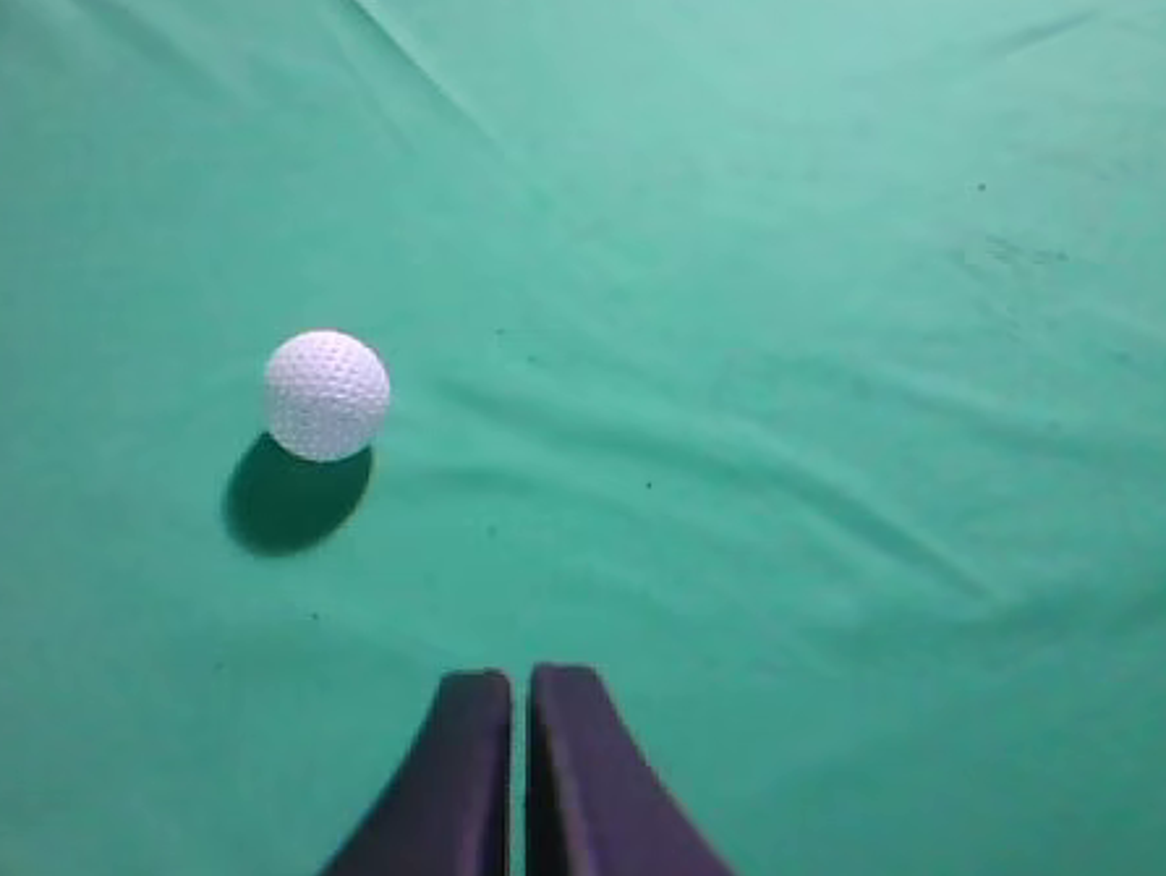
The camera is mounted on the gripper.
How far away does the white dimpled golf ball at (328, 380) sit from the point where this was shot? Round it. 37 centimeters.
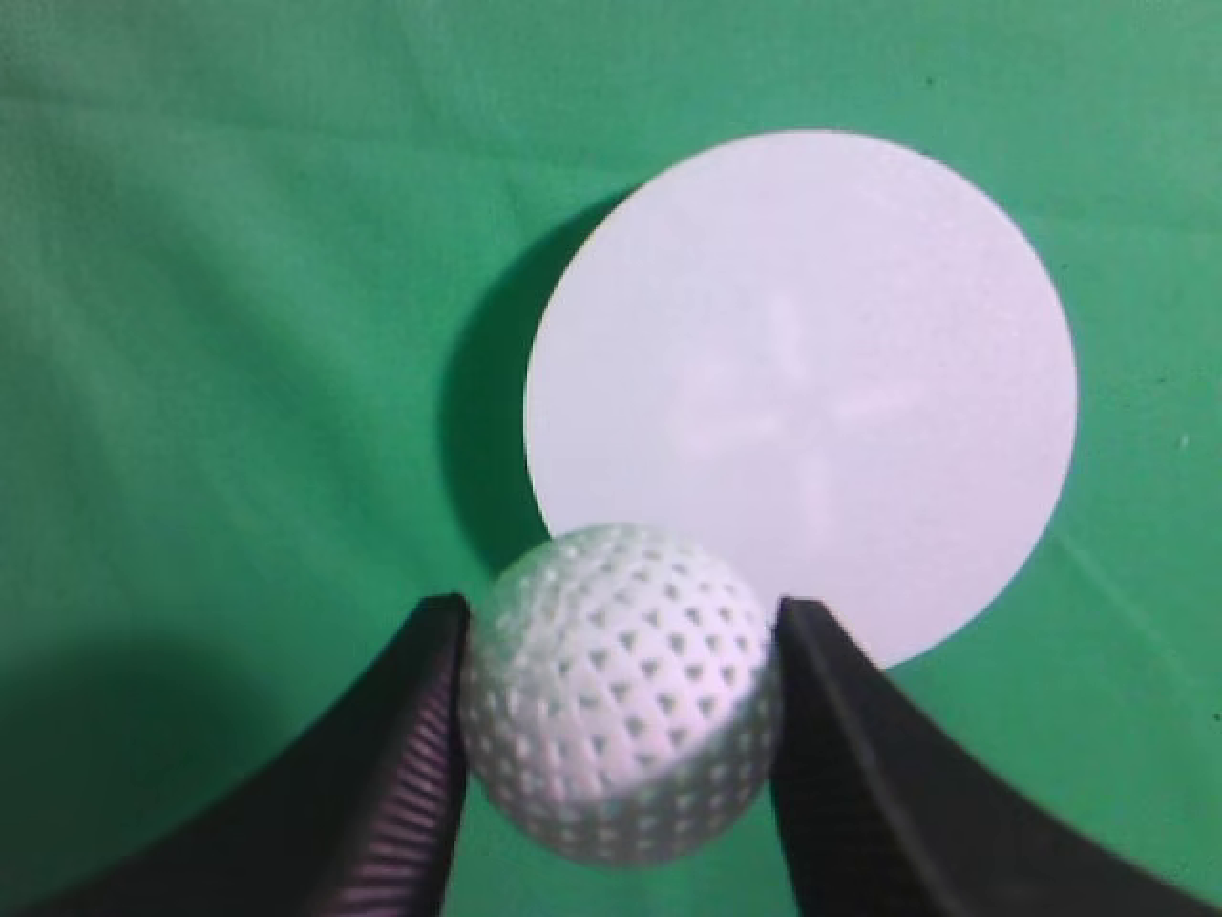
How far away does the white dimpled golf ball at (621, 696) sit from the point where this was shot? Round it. 10 centimeters.
